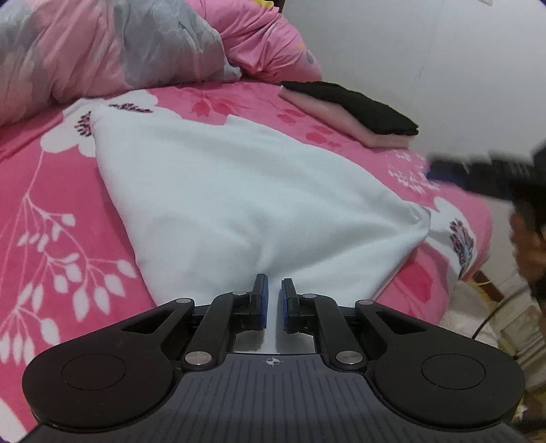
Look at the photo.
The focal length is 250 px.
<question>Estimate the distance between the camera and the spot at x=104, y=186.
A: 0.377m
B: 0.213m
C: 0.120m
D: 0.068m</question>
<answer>B</answer>
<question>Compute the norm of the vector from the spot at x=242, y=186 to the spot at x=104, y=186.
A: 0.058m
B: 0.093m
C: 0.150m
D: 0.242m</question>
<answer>C</answer>
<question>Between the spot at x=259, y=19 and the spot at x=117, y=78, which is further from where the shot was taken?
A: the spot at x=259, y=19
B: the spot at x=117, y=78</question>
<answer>A</answer>
